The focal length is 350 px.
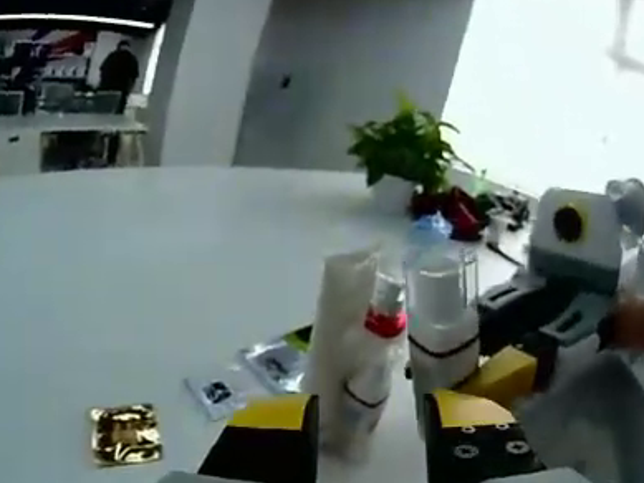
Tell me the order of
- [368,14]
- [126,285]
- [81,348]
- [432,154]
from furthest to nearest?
[368,14]
[432,154]
[126,285]
[81,348]

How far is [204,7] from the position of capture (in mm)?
2166

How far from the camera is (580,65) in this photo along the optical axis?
1595mm

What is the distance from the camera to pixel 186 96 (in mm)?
2477

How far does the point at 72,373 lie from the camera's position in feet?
0.883

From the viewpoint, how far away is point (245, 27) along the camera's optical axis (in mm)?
2474

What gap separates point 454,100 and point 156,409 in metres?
2.517

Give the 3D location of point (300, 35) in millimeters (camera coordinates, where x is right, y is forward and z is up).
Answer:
(-261, 3039, 2027)

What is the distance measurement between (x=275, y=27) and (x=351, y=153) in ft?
9.795

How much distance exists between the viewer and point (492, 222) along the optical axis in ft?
3.650

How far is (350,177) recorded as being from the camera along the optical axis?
160.9 centimetres

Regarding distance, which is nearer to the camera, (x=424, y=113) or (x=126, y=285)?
(x=126, y=285)

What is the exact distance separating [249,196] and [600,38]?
2366 millimetres

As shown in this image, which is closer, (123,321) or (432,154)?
(123,321)

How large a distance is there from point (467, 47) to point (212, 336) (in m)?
2.547

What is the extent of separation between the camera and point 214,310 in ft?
1.438

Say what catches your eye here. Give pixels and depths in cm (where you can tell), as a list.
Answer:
- gold packet (124,434): 23.1 cm
- white table (43,285)
- green plant (406,148): 102.1 cm

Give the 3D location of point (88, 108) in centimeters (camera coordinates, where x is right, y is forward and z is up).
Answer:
(-241.7, 280.6, 133.8)
